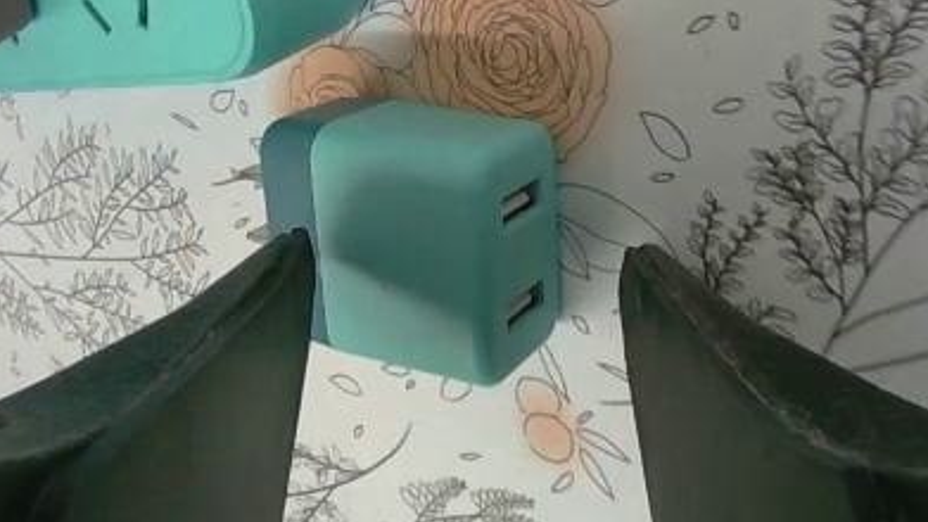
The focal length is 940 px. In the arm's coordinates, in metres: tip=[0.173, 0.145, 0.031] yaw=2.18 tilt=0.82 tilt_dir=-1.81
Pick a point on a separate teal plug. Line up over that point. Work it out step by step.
Separate teal plug: at (418, 238)
Where the gripper would land: (466, 260)
Offset right in the picture ≈ -0.004 m
Offset up in the picture ≈ 0.004 m
Picture right, in the arm's axes = (cos(yaw), sin(yaw)) = (cos(2.18), sin(2.18)) = (-0.572, 0.820)
Picture up, in the arm's axes = (-sin(yaw), cos(yaw)) = (-0.820, -0.572)
Move = offset right * picture right + offset up * picture up = -0.004 * (-0.572, 0.820) + 0.004 * (-0.820, -0.572) = (-0.001, -0.006) m
Goal = tip + move = (0.173, 0.145) + (-0.001, -0.006) = (0.172, 0.139) m
Distance to move = sqrt((-0.001)^2 + (-0.006)^2) = 0.006 m
Lined up to begin with (within 0.02 m)? 0.006 < 0.02, so yes
